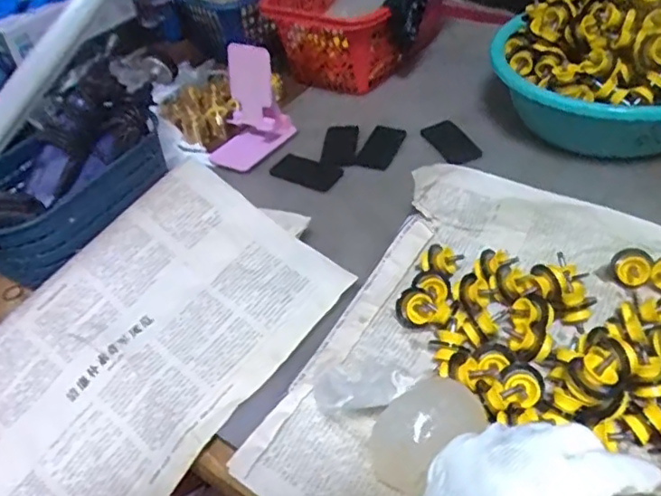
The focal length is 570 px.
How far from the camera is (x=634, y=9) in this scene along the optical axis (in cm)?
57.6

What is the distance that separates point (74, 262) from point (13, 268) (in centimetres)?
7.6

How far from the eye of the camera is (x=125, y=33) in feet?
2.813

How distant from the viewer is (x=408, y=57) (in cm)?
81.5

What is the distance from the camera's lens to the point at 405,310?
488 millimetres

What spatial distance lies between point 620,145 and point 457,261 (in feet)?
0.820

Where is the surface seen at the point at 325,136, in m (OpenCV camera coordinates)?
(-0.006, -0.141, 0.722)

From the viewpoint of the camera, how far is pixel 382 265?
0.543 metres

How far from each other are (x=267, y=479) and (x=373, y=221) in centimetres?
29.5

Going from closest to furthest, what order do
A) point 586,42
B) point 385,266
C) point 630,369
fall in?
1. point 630,369
2. point 385,266
3. point 586,42

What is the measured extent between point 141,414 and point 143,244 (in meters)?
0.158

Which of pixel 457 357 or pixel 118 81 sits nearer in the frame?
pixel 457 357

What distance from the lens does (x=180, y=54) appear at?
1.035 m

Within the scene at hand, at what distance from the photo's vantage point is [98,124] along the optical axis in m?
0.593

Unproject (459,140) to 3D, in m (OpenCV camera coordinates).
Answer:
(0.158, -0.131, 0.699)

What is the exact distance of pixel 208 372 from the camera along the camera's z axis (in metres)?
0.474

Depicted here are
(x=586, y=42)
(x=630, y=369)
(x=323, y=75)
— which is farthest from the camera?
(x=323, y=75)

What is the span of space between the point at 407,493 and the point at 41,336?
33.7 centimetres

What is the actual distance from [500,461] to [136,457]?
28.7 centimetres

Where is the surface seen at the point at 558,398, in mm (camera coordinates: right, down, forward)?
(163, 108, 410)

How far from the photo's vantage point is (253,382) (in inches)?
18.30

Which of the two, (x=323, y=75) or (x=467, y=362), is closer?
(x=467, y=362)
